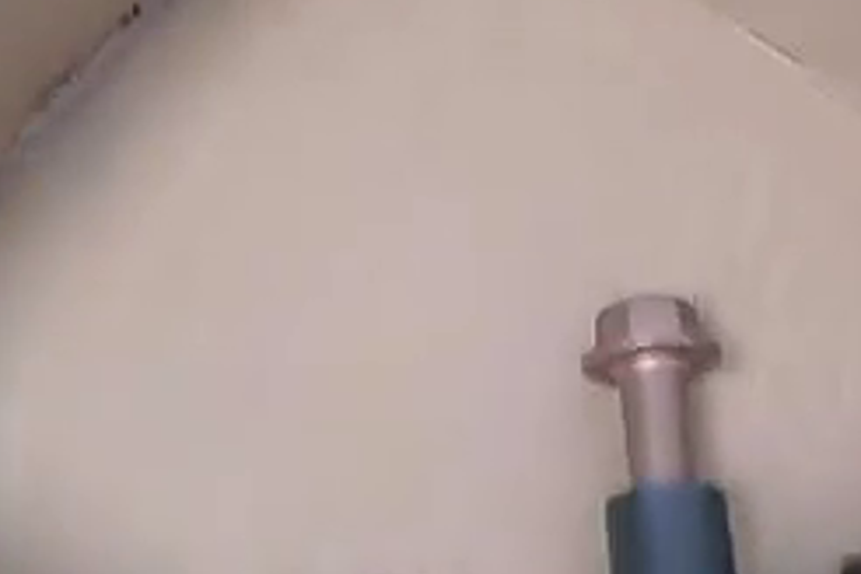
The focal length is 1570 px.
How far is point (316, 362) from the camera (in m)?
0.238
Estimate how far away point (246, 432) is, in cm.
23.2
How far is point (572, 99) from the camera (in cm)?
26.4
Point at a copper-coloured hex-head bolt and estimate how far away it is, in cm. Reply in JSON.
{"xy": [652, 348], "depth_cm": 23.2}
